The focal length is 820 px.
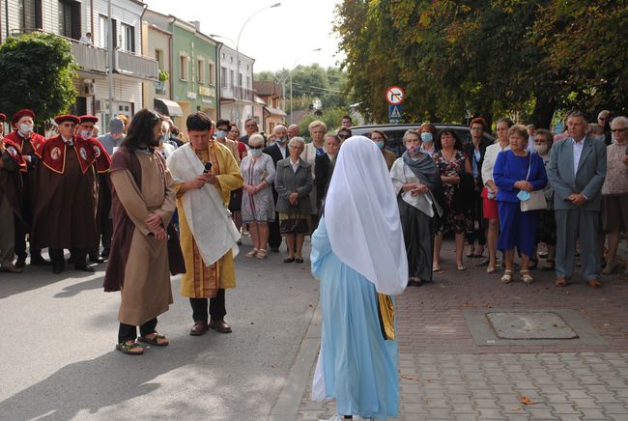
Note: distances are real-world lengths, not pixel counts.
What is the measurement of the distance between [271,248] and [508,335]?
693 centimetres

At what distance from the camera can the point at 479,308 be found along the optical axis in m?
8.80

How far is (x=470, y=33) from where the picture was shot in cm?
1673

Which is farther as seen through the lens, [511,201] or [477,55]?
[477,55]

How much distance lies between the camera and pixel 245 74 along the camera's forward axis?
242 ft

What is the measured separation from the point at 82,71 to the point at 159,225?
27476mm

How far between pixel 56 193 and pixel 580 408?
8134 millimetres

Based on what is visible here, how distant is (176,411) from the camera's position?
217 inches

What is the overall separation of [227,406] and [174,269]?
198 centimetres

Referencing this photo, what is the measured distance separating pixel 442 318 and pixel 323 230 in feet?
12.2

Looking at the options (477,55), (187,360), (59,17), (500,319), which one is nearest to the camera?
(187,360)

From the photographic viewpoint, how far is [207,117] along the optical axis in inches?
292

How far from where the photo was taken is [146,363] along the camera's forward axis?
6.78m

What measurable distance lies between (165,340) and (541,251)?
7547 millimetres

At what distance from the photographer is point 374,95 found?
32094 millimetres

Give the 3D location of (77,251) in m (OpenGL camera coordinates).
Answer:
(-3.29, -0.57, -11.46)

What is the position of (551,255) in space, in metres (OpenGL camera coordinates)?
(3.33, -0.63, -11.57)

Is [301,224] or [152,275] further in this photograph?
[301,224]

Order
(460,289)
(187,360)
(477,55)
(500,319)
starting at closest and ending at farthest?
(187,360) < (500,319) < (460,289) < (477,55)

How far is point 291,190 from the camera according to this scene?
12516 millimetres

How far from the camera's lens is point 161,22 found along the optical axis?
157 ft

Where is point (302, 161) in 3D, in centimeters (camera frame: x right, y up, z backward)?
(-17, 75, -1262)

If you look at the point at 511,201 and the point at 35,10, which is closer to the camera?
the point at 511,201
